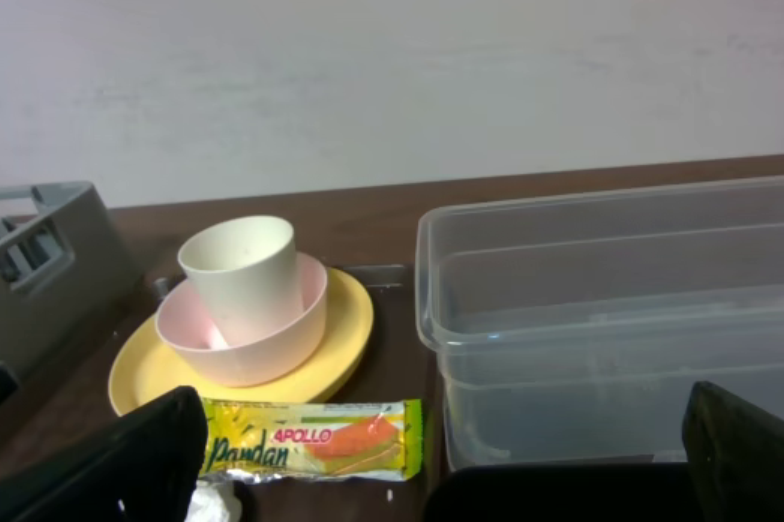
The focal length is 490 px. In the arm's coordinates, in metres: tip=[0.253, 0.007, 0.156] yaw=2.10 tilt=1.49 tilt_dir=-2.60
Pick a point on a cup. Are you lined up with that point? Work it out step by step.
Cup: at (254, 290)
Where the gripper would land if it went straight down: below the picture
Gap right in the picture ~ -0.127 m
Gap up in the picture ~ 0.188 m
Picture right, in the arm's axes = (cos(yaw), sin(yaw)) = (cos(2.10), sin(2.10)) = (-0.505, 0.863)
Picture up, in the arm's axes = (-sin(yaw), cos(yaw)) = (-0.863, -0.505)
Move = gap right * picture right + gap up * picture up = -0.127 * (-0.505, 0.863) + 0.188 * (-0.863, -0.505) = (-0.098, -0.205) m
Target = tip + move = (0.253, 0.007) + (-0.098, -0.205) = (0.155, -0.198) m
Length of the move = sqrt((-0.098)**2 + (-0.205)**2) = 0.227 m
Lined up (within 0.02 m)? 0.227 >= 0.02, so no
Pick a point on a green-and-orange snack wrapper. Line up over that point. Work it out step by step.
Green-and-orange snack wrapper: at (321, 441)
Where the gripper would land if it went straight down: below the picture
Gap right in the picture ~ -0.083 m
Gap up in the picture ~ 0.119 m
Picture right, in the arm's axes = (cos(yaw), sin(yaw)) = (cos(2.10), sin(2.10)) = (-0.505, 0.863)
Picture up, in the arm's axes = (-sin(yaw), cos(yaw)) = (-0.863, -0.505)
Move = gap right * picture right + gap up * picture up = -0.083 * (-0.505, 0.863) + 0.119 * (-0.863, -0.505) = (-0.061, -0.132) m
Target = tip + move = (0.253, 0.007) + (-0.061, -0.132) = (0.192, -0.125) m
Length of the move = sqrt((-0.061)**2 + (-0.132)**2) = 0.145 m
Already lined up (within 0.02 m)? 0.145 >= 0.02, so no
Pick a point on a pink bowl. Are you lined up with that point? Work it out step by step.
Pink bowl: at (245, 365)
Where the gripper would land if it went straight down: below the picture
Gap right in the picture ~ -0.141 m
Gap up in the picture ~ 0.169 m
Picture right, in the arm's axes = (cos(yaw), sin(yaw)) = (cos(2.10), sin(2.10)) = (-0.505, 0.863)
Picture up, in the arm's axes = (-sin(yaw), cos(yaw)) = (-0.863, -0.505)
Move = gap right * picture right + gap up * picture up = -0.141 * (-0.505, 0.863) + 0.169 * (-0.863, -0.505) = (-0.075, -0.207) m
Target = tip + move = (0.253, 0.007) + (-0.075, -0.207) = (0.178, -0.200) m
Length of the move = sqrt((-0.075)**2 + (-0.207)**2) = 0.220 m
Lined up (within 0.02 m)? 0.220 >= 0.02, so no
